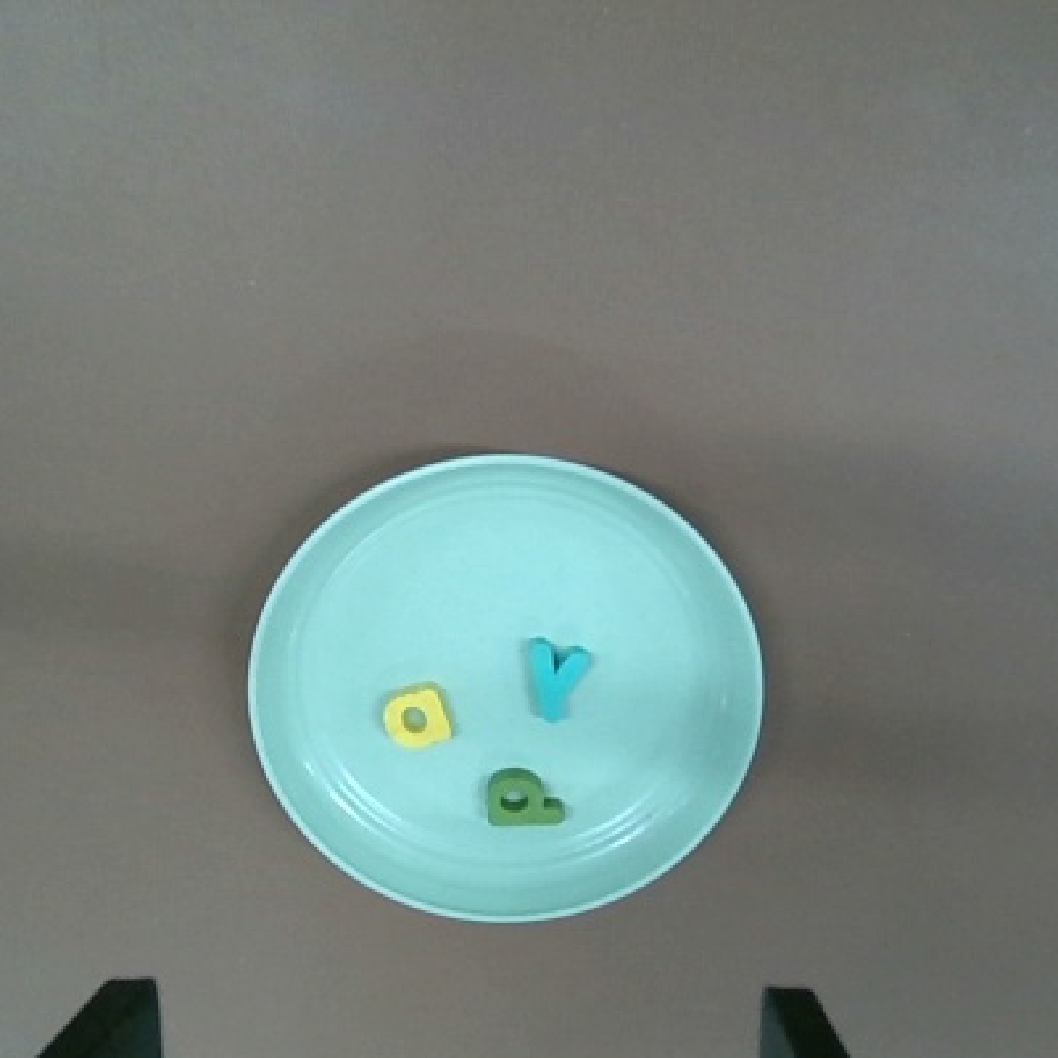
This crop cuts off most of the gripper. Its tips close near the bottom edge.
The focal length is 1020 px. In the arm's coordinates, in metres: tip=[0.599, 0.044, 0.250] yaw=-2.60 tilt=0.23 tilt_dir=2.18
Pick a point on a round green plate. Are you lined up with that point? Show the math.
Round green plate: at (507, 529)
Where the gripper would land: (492, 577)
Gap right in the image ~ 0.007 m
Gap up in the image ~ 0.019 m
Image right, in the arm's axes = (cos(yaw), sin(yaw)) = (cos(-2.60), sin(-2.60)) = (-0.857, -0.516)
Image up, in the arm's axes = (-sin(yaw), cos(yaw)) = (0.516, -0.857)
Move = gap right * image right + gap up * image up = 0.007 * (-0.857, -0.516) + 0.019 * (0.516, -0.857) = (0.004, -0.020) m
Goal = tip + move = (0.599, 0.044) + (0.004, -0.020) = (0.603, 0.024) m
Distance to move = sqrt(0.004**2 + (-0.020)**2) = 0.02040 m
Lined up (within 0.02 m)? 0.02040 >= 0.02, so no
